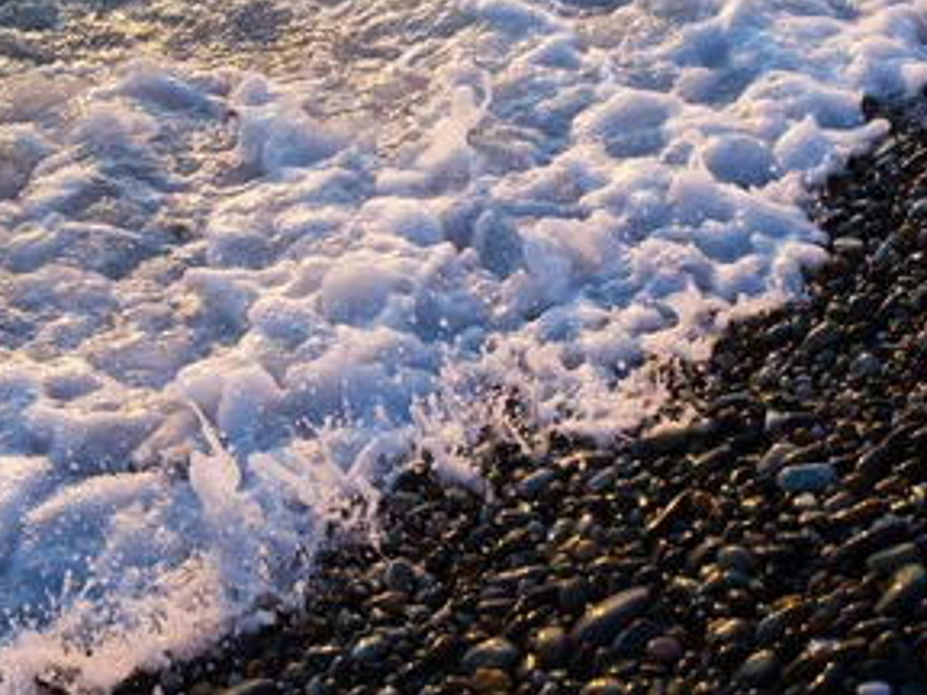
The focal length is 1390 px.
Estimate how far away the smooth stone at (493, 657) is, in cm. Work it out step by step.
Opposite edges: (462, 658), (519, 652)
Actual span ≈ 15.4 cm
Span in pixels = √((519 − 462)² + (658 − 652)²) = 57 px
Distance from the camera = focal length × actual span ÷ span in pixels = 1390 × 15.4 ÷ 57 = 375.5 cm
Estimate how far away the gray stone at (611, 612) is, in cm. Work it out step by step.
Opposite edges: (578, 644), (646, 588)
Actual span ≈ 23.4 cm
Span in pixels = √((646 − 578)² + (644 − 588)²) = 88 px
Distance from the camera = focal length × actual span ÷ span in pixels = 1390 × 23.4 ÷ 88 = 369.6 cm
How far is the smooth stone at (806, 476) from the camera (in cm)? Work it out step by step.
Opposite edges: (776, 479), (837, 476)
Actual span ≈ 17.4 cm
Span in pixels = √((837 − 776)² + (479 − 476)²) = 61 px
Distance from the camera = focal length × actual span ÷ span in pixels = 1390 × 17.4 ÷ 61 = 396.5 cm
